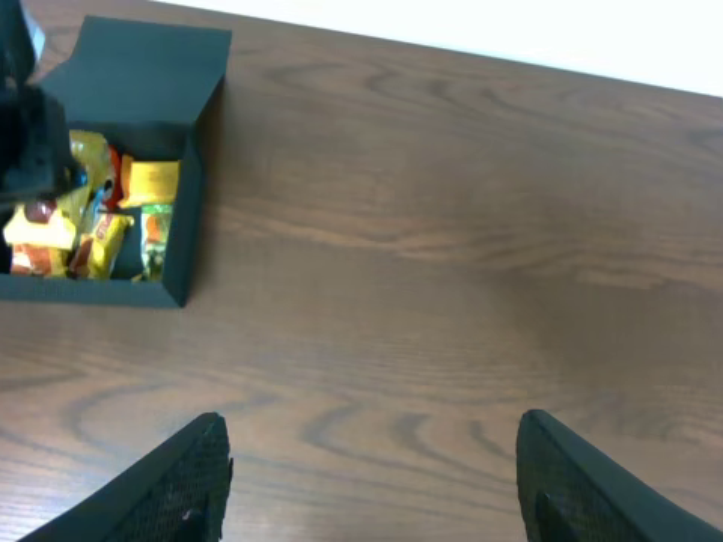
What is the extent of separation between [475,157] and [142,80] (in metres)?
0.437

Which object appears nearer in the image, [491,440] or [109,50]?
[491,440]

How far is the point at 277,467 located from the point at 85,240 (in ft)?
1.019

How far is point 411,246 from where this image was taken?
0.592 meters

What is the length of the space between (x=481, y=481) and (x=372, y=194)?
348 millimetres

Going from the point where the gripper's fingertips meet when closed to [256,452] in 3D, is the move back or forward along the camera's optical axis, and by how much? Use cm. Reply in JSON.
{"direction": "forward", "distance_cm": 39.1}

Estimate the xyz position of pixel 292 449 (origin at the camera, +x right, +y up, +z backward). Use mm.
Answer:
(-68, -179, -491)

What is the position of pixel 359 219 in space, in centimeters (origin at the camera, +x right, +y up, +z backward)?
(-0.2, 6.4, -59.9)

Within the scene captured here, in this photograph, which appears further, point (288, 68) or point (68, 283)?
point (288, 68)

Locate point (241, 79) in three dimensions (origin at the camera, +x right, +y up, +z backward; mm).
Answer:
(-162, 261, -662)

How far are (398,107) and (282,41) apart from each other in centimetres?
19.5

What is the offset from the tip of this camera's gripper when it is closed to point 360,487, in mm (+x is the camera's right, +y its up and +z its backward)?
(-1, -179, -388)

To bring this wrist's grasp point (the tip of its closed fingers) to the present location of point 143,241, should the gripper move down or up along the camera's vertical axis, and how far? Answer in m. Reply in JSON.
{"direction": "up", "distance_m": 0.066}

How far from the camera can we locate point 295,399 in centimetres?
50.9

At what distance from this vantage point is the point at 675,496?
0.511 meters

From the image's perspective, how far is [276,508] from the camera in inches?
18.45

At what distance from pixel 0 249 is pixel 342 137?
1.341 feet

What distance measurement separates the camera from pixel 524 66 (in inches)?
28.63

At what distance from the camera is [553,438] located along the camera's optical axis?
79 mm

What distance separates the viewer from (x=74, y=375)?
1.627 ft

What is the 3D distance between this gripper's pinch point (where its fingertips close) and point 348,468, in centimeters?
42.6

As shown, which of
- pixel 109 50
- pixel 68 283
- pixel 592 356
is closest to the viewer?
pixel 68 283

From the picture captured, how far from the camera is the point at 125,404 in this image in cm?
49.0

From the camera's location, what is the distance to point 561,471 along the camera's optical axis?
74mm

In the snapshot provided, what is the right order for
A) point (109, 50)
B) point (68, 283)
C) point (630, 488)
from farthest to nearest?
1. point (109, 50)
2. point (68, 283)
3. point (630, 488)

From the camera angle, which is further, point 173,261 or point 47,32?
point 47,32

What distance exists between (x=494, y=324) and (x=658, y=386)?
20.2 cm
